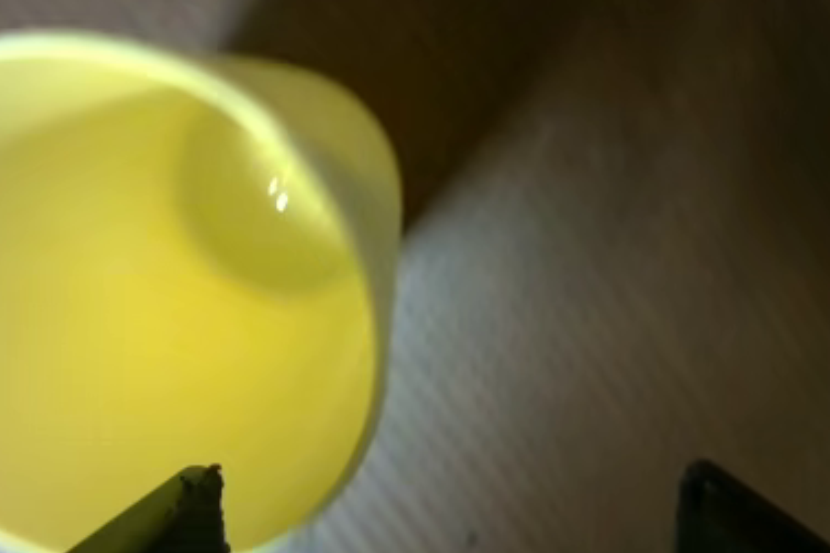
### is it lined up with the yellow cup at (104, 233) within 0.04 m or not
No.

